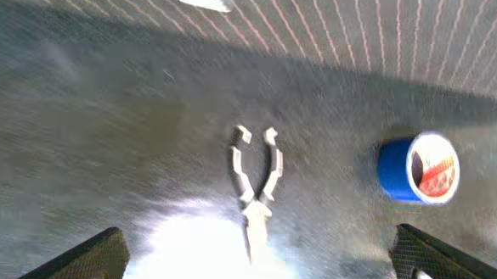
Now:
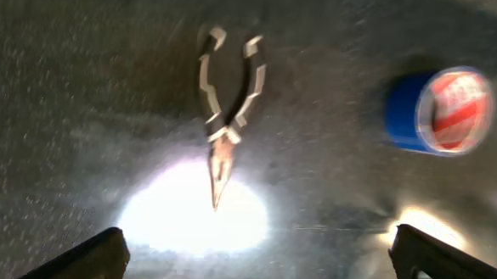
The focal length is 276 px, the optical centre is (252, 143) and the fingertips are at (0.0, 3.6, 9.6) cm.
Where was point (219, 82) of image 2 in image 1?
[248, 164]
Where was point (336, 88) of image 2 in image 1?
[336, 158]
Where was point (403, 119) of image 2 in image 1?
[396, 177]
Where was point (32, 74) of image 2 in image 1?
[103, 176]
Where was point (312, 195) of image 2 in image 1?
[333, 251]
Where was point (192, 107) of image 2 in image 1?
[227, 188]
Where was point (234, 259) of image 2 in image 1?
out of view
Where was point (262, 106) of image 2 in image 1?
[283, 180]
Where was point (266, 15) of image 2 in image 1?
[275, 110]
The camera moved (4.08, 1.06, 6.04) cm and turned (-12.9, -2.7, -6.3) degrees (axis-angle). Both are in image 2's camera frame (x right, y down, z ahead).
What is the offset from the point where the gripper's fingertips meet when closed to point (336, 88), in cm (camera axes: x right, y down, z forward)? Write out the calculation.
In image 1: (336, 158)
Lens distortion: small
With the camera's turn undone = (336, 158) rotated by (12.9, 2.7, 6.3) degrees = (353, 105)
Shift in x = 353 - 336 = 17 px
Pixels from centre = 353 - 252 = 101 px
Depth = (focal length * move right - pixels from centre * move ahead) / shift = (276 * 4.08 - 101 * 6.04) / 17 = (1126.08 - 610.04) / 17 = 516.04 / 17 = 30.4 cm
Right of the camera = (x - centre x) * depth / focal length = (336 - 252) * 30.4 / 276 = 9.3 cm
Down from the camera = (y - centre y) * depth / focal length = (88 - 143) * 30.4 / 276 = -6.1 cm
Offset = (right, down, depth) - fingertips = (9.3, -6.1, 30.4) - (0.0, 3.6, 9.6) = (9.3, -9.7, 20.8) cm
If I closed now, would that point be between the fingertips? no
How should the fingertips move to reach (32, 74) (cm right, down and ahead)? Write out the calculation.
In image 1: (103, 176)
Lens distortion: small
With the camera's turn undone = (103, 176) rotated by (12.9, 2.7, 6.3) degrees = (119, 98)
Shift in x = 119 - 32 = 87 px
Pixels from centre = 119 - 252 = -133 px
Depth = (focal length * move right - pixels from centre * move ahead) / shift = (276 * 4.08 - (-133) * 6.04) / 87 = (1126.08 - (-803.32)) / 87 = 1929.4 / 87 = 22.2 cm
Right of the camera: about -17.9 cm
Down from the camera: about -5.6 cm
Offset = (right, down, depth) - fingertips = (-17.9, -5.6, 22.2) - (0.0, 3.6, 9.6) = (-17.9, -9.2, 12.6) cm
If I closed now, would that point be between the fingertips? no
